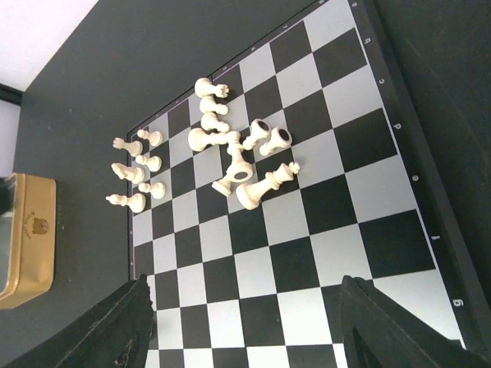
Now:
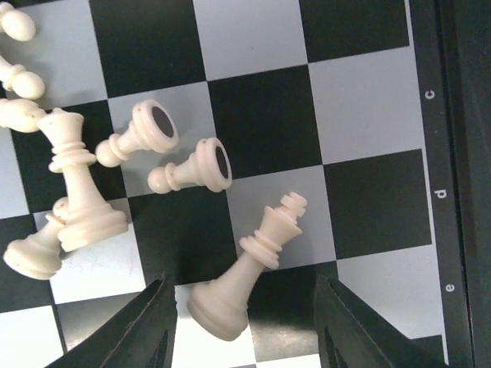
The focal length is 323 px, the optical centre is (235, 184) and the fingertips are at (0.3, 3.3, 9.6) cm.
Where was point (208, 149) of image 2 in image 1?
[276, 129]
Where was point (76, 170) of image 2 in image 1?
[235, 151]
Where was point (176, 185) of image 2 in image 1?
[271, 150]
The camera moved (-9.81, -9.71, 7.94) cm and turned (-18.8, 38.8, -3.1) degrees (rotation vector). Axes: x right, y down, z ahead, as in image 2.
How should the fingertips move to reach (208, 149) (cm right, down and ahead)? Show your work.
Same point in image 1: (276, 129)
Lens distortion: small
Without the rotation = (276, 129) rotated by (18.8, -38.8, 3.1) degrees = (31, -21)
Disparity in x = 31 - 208 = -177 px
Pixels from centre = 31 - 235 = -204 px
Depth = (focal length * move right - pixels from centre * move ahead) / disparity = (323 * (-9.81) - (-204) * 7.94) / (-177) = (-3168.63 - (-1619.76)) / (-177) = -1548.87 / (-177) = 8.8 cm
Right of the camera = (x - centre x) * depth / focal length = (208 - 235) * 8.8 / 323 = -0.7 cm
Down from the camera = (y - centre y) * depth / focal length = (149 - 184) * 8.8 / 323 = -1.0 cm
Offset = (right, down, depth) - fingertips = (-0.7, -1.0, 8.8) - (0.3, 3.3, 9.6) = (-1.0, -4.3, -0.8) cm
Would the fingertips close on that exact spot? no
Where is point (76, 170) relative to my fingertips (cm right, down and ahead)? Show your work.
Same point in image 1: (235, 151)
Lens distortion: small
Without the rotation = (235, 151) rotated by (18.8, -38.8, 3.1) degrees = (-37, -6)
Disparity in y = -6 - 170 = -176 px
Pixels from centre = -6 - 184 = -190 px
Depth = (focal length * move down - pixels from centre * move ahead) / disparity = (323 * (-9.71) - (-190) * 7.94) / (-176) = (-3136.33 - (-1508.6)) / (-176) = -1627.73 / (-176) = 9.2 cm
Right of the camera = (x - centre x) * depth / focal length = (76 - 235) * 9.2 / 323 = -4.5 cm
Down from the camera = (y - centre y) * depth / focal length = (170 - 184) * 9.2 / 323 = -0.4 cm
Offset = (right, down, depth) - fingertips = (-4.5, -0.4, 9.2) - (0.3, 3.3, 9.6) = (-4.8, -3.7, -0.4) cm
Would the fingertips close on that exact spot? no
